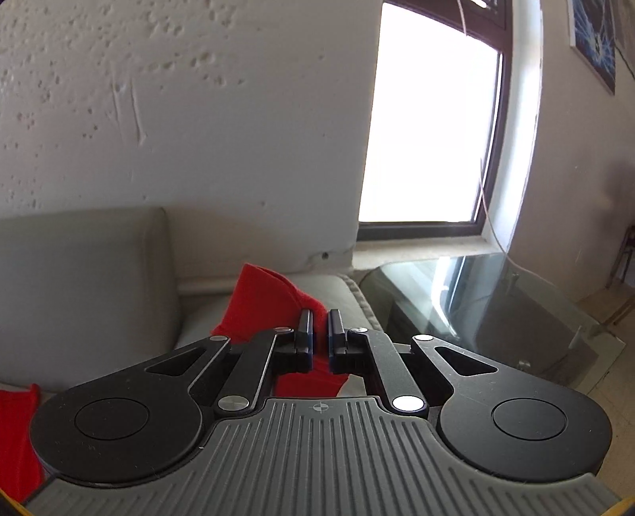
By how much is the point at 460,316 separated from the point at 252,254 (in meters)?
0.406

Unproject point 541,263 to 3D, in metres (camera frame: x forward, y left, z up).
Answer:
(0.862, -0.779, -0.040)

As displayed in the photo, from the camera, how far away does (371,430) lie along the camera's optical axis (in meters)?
0.051

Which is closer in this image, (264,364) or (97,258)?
(264,364)

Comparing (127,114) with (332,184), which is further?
(332,184)

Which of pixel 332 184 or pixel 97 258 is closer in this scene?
pixel 97 258

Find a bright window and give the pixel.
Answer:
[429, 131]

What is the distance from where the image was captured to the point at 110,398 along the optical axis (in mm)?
48

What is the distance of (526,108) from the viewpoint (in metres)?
0.637

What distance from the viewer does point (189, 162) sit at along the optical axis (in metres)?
0.406

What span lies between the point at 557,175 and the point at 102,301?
3.884 feet

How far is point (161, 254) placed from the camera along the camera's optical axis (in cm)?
37.7

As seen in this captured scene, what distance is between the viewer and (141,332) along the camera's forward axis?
13.02 inches

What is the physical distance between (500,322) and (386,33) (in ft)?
2.176

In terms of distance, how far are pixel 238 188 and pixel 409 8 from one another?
0.578 m

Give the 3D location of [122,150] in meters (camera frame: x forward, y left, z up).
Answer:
(0.360, 0.312, 0.157)

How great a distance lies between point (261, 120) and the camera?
1.357ft

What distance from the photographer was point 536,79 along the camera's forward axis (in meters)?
0.580
